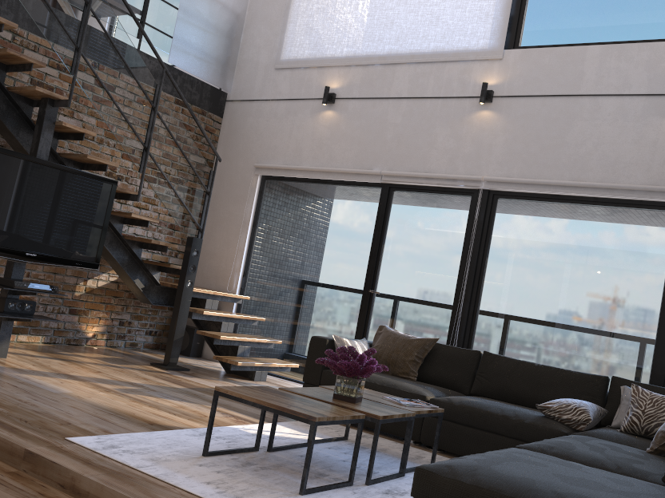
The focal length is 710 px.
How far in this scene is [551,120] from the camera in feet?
19.2

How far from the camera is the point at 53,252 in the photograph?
5519 mm

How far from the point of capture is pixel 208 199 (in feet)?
21.9

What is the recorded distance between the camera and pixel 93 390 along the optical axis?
4756mm

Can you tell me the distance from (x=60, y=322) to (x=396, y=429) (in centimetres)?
354

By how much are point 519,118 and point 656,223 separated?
4.74 ft

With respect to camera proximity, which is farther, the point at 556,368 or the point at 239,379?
the point at 239,379

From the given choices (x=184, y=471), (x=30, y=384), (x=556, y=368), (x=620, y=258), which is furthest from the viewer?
(x=620, y=258)

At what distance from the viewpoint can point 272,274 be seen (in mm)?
7395

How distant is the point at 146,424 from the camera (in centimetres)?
404

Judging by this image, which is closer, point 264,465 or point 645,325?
point 264,465

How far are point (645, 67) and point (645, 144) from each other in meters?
0.62

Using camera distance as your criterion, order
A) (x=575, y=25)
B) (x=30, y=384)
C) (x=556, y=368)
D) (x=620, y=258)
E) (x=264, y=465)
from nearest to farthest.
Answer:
1. (x=264, y=465)
2. (x=30, y=384)
3. (x=556, y=368)
4. (x=620, y=258)
5. (x=575, y=25)

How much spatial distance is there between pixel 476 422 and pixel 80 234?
337 cm

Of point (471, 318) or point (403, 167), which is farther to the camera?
point (403, 167)

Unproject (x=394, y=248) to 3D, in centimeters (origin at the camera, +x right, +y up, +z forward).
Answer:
(58, 0, 662)

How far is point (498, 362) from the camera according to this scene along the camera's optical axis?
529 cm

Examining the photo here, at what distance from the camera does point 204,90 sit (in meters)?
7.81

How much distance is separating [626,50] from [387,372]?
3.19 metres

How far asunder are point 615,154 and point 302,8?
379cm

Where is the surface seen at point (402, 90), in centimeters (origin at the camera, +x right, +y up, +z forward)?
(67, 151, 675)

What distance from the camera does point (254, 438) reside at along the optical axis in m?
4.12

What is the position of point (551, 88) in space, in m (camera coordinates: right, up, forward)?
(1.83, 1.34, 5.90)
